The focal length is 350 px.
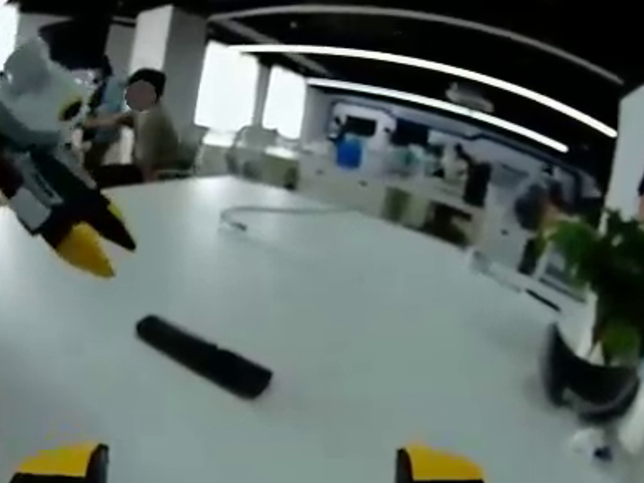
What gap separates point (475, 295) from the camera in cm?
68.2

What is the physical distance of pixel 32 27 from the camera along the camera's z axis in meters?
2.140

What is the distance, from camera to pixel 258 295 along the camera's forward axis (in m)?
0.467

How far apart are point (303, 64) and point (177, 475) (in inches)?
234.34

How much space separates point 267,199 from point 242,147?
79.80 inches

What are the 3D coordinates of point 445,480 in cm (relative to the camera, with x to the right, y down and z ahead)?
(3.9, 6.4, 7.8)

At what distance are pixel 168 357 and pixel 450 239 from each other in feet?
13.600

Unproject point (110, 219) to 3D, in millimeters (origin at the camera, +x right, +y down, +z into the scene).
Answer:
(-178, -23, 262)

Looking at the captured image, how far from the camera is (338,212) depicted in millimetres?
1110

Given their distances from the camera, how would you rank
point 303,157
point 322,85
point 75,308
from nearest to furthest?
point 75,308
point 303,157
point 322,85

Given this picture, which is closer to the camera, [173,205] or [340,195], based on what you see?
[173,205]

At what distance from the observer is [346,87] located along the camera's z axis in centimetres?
541.5

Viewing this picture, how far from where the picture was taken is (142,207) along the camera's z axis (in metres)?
0.745

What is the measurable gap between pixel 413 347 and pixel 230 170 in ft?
9.151

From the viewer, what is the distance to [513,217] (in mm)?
2898

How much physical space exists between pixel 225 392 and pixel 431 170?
4.835 meters

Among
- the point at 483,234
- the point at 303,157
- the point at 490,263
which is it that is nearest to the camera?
the point at 490,263

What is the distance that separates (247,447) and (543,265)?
2.586m

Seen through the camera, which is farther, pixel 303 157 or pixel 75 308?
pixel 303 157

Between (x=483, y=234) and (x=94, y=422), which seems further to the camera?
(x=483, y=234)

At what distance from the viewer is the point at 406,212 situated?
336.5 cm

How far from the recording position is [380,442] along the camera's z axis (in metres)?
0.266

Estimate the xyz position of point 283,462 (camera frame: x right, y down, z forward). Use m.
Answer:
(-0.022, 0.162, 0.224)
